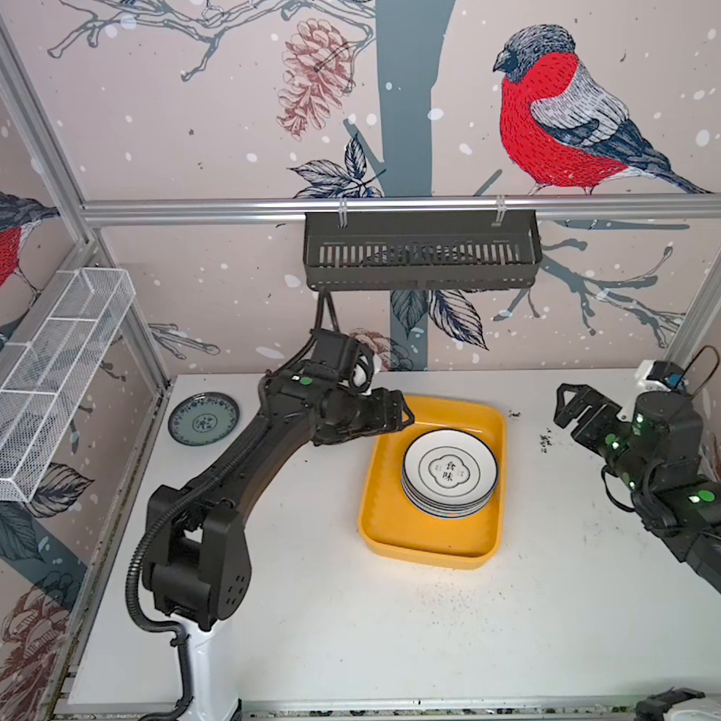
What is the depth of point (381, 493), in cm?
101.7
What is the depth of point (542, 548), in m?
0.954
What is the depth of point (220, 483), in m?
0.531
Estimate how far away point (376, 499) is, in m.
1.009
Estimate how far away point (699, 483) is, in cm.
59.4
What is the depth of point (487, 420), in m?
1.073
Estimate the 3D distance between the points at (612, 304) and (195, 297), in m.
0.879
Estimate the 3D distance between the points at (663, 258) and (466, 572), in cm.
72.4
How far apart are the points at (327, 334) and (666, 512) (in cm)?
46.3
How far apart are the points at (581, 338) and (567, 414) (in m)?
0.578
